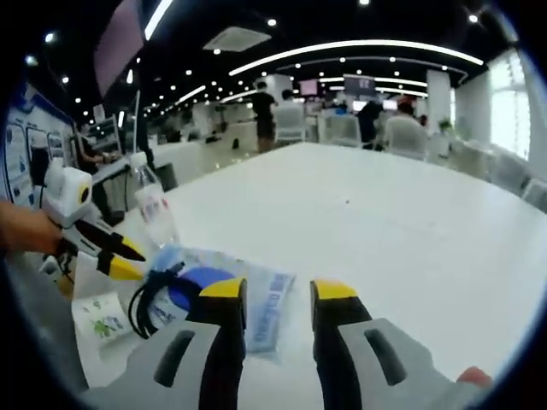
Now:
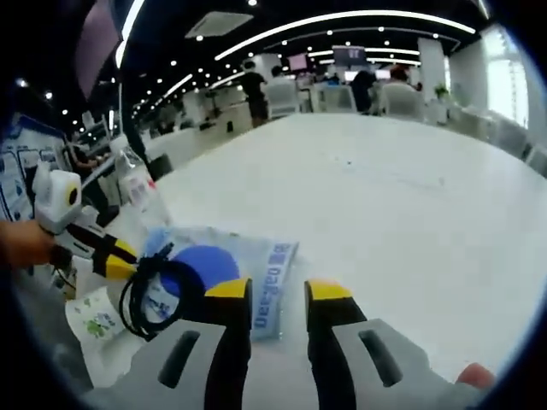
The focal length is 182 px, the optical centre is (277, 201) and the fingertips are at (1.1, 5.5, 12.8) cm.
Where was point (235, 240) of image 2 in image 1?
[240, 265]
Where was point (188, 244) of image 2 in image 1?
[196, 264]
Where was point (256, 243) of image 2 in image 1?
[259, 270]
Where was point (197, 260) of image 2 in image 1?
[203, 279]
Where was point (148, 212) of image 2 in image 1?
[159, 227]
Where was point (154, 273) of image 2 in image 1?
[162, 286]
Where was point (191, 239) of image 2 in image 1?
[200, 260]
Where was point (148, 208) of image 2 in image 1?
[158, 223]
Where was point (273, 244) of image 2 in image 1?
[274, 273]
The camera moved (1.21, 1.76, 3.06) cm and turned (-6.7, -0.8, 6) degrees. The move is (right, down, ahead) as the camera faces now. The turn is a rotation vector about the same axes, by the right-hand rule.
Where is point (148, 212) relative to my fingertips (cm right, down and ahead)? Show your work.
In image 1: (159, 227)
Lens distortion: too large to triangulate
Estimated depth ≈ 24.0 cm
Right of the camera ≈ -20.9 cm
Down from the camera ≈ 1.7 cm
From the fingertips = (right, down, depth) - fingertips = (-20.9, 1.7, 24.0) - (1.1, 5.5, 12.8) = (-22.0, -3.8, 11.2) cm
Between the fingers? no
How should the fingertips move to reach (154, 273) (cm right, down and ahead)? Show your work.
In image 1: (162, 286)
Lens distortion: too large to triangulate
Estimated depth ≈ 17.5 cm
Right of the camera ≈ -15.3 cm
Down from the camera ≈ 9.0 cm
From the fingertips = (right, down, depth) - fingertips = (-15.3, 9.0, 17.5) - (1.1, 5.5, 12.8) = (-16.4, 3.5, 4.7) cm
Between the fingers? no
